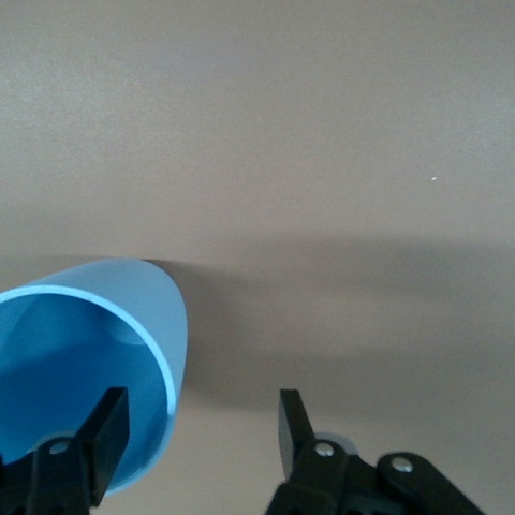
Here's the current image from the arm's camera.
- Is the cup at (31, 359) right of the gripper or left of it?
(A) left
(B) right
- A
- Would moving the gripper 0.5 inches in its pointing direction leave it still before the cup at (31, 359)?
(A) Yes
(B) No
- A
